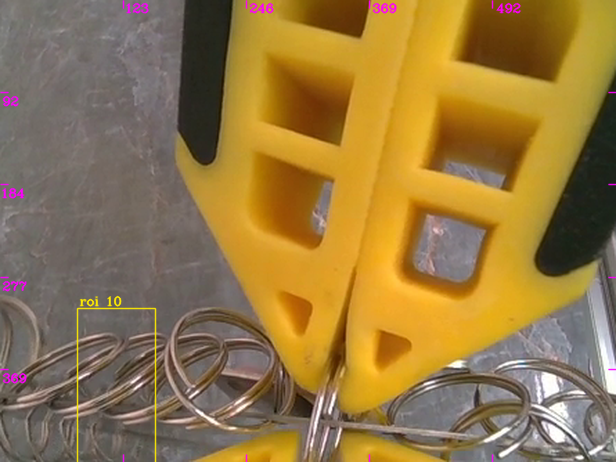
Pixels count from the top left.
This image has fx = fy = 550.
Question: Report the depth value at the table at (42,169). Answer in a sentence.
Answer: It's 351 mm away.

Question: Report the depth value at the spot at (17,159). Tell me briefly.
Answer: Estimated at 357 mm.

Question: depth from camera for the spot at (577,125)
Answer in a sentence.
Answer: The depth is 54 mm.

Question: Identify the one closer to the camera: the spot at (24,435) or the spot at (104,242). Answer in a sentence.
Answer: It looks like the spot at (24,435) is nearer.

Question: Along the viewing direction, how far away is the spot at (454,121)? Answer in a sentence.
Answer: I'd estimate 63 mm.

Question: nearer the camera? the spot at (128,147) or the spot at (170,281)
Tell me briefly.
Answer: The spot at (170,281), by the look of it.

